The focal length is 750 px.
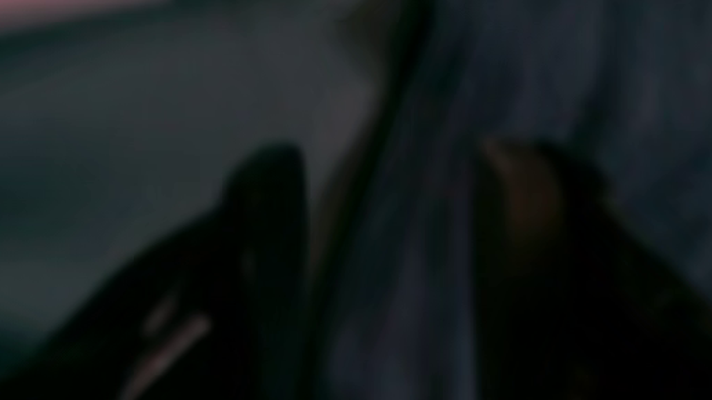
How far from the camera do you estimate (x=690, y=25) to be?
8.38 inches

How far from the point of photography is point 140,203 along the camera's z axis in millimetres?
165

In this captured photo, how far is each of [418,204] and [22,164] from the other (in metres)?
0.09

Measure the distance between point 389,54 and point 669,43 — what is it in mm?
83

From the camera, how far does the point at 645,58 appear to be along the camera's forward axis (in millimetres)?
206

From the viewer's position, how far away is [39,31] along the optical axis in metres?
0.17

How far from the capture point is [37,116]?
0.542 feet

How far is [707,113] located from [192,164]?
0.14 meters

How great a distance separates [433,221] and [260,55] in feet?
0.18

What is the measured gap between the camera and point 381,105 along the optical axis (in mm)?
184

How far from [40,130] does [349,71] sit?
70mm

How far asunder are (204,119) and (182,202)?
0.02 m

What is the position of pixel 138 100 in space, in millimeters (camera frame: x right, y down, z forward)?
(-47, -21, 171)

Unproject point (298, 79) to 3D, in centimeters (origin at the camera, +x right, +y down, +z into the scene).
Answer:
(-1.3, -2.8, 18.1)

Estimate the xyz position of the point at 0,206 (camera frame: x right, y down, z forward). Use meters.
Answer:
(-0.072, 0.002, 0.158)

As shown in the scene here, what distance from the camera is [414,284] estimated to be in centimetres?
17.4

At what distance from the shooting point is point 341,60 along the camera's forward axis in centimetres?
18.5

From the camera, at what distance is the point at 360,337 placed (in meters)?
0.17
